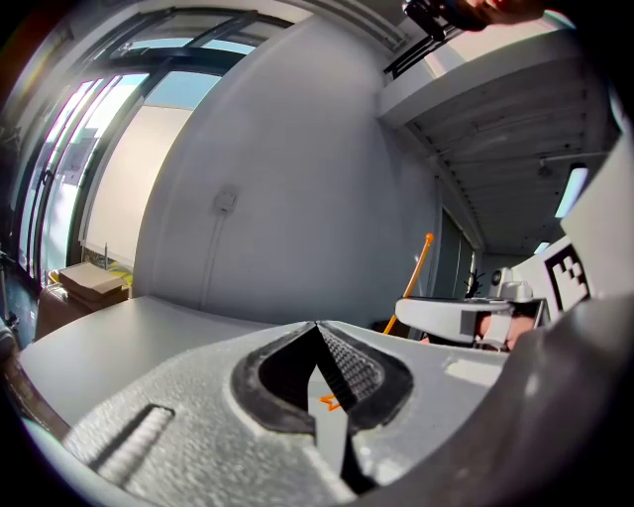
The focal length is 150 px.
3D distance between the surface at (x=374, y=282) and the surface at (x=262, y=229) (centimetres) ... 83.0
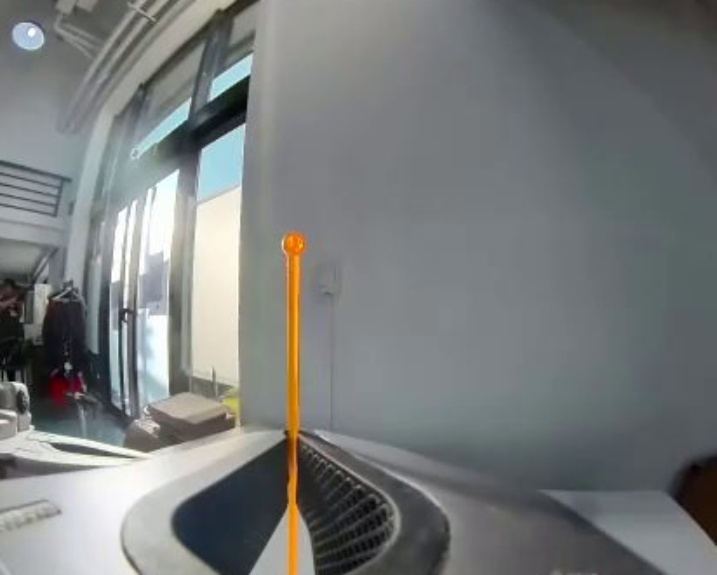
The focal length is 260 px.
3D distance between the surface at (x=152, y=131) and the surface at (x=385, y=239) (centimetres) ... 330.8
